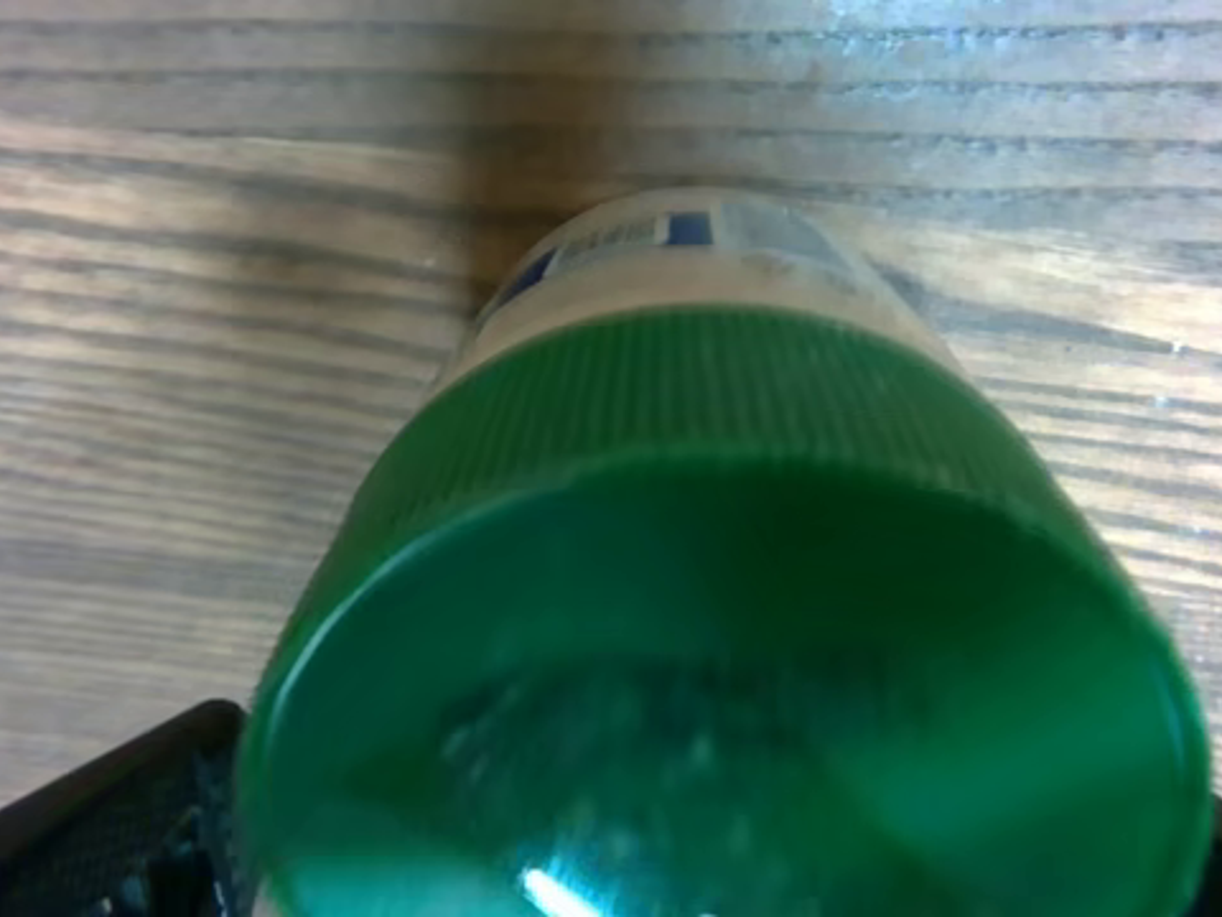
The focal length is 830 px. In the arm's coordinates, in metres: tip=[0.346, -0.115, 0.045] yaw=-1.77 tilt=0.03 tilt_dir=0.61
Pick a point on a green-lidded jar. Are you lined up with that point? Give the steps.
Green-lidded jar: pixel (726, 658)
Spot straight below the gripper: (644, 526)
Gap right in the picture ≈ 0.007 m
Gap up in the picture ≈ 0.038 m (measured parallel to the ground, though from here the point appears below the landing spot)
Picture right, in the arm's axes = (cos(yaw), sin(yaw)) = (cos(-1.77), sin(-1.77)) = (-0.198, -0.980)
Picture up, in the arm's axes = (-sin(yaw), cos(yaw)) = (0.980, -0.198)
Move = gap right * picture right + gap up * picture up = 0.007 * (-0.198, -0.980) + 0.038 * (0.980, -0.198) = (0.036, -0.014) m
Target = tip + move = (0.346, -0.115) + (0.036, -0.014) = (0.382, -0.129) m
Length of the move = sqrt(0.036^2 + (-0.014)^2) = 0.039 m
Lined up (within 0.02 m)? 0.039 >= 0.02, so no
